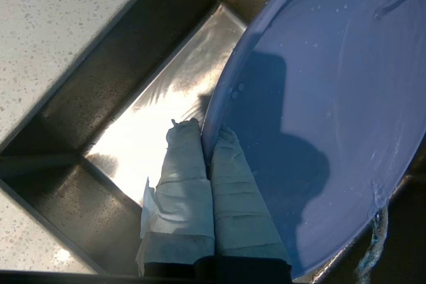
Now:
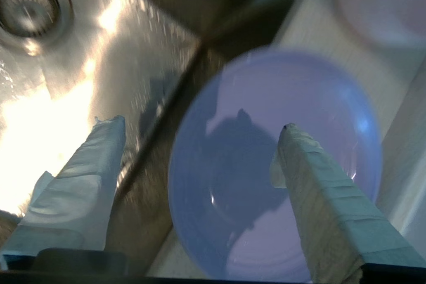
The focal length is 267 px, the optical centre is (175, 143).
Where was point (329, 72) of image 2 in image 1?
out of view
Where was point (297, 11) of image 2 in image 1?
out of view
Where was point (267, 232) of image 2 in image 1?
out of view
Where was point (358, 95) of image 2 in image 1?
out of view
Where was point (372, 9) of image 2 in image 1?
out of view
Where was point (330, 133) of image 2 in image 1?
out of view
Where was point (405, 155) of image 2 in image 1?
out of view
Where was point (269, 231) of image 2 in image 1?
out of view
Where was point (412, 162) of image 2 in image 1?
out of view
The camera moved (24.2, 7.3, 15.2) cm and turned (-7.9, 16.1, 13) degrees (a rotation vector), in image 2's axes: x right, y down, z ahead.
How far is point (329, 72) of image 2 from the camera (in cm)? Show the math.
In image 1: out of view, so can't triangulate
Estimated depth ≈ 22.4 cm
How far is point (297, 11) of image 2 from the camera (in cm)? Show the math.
In image 1: out of view, so can't triangulate
Estimated depth ≈ 23.6 cm
